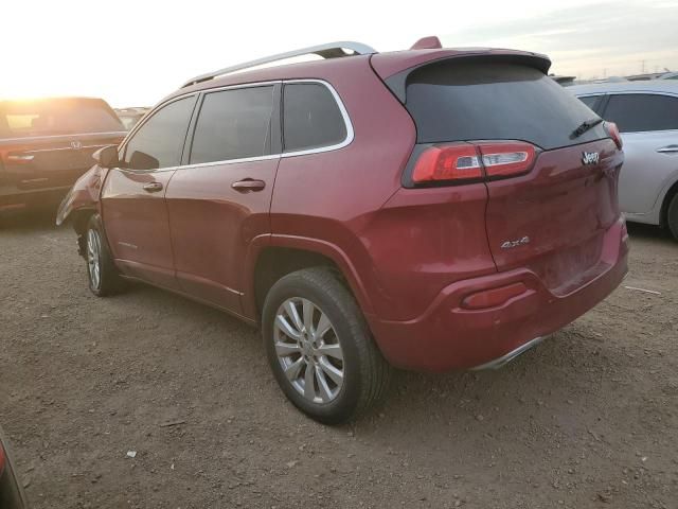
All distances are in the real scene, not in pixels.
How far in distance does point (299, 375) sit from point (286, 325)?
283mm

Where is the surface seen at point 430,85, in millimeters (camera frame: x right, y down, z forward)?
(395, -728, 2561)

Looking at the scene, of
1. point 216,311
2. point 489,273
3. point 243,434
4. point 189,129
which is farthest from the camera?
point 216,311

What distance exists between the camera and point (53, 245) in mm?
7234

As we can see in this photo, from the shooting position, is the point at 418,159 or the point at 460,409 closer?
the point at 418,159

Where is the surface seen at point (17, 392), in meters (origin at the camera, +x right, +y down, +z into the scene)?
(-1.89, 0.81, 3.49)

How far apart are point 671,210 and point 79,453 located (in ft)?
18.0

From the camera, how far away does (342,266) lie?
8.54ft

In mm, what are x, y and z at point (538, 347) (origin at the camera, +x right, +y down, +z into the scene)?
(1225, 569, 3645)

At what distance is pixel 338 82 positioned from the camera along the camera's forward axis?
2.78 meters

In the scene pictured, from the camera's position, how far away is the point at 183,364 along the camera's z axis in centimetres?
377

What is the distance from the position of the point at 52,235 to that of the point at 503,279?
7033mm

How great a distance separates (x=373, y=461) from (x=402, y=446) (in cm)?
18

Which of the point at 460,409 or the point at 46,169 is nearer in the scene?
the point at 460,409

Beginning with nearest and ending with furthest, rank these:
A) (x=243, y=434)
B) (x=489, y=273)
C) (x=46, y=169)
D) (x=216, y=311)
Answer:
(x=489, y=273)
(x=243, y=434)
(x=216, y=311)
(x=46, y=169)

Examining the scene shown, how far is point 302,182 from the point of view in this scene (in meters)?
2.77

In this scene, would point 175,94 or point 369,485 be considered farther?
point 175,94

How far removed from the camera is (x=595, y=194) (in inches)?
112

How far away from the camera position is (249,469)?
2668mm

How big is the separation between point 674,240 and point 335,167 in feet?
16.0

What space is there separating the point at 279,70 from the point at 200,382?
184 centimetres

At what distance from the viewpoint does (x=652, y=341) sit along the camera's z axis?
12.0 ft

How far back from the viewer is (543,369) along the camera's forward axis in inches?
134
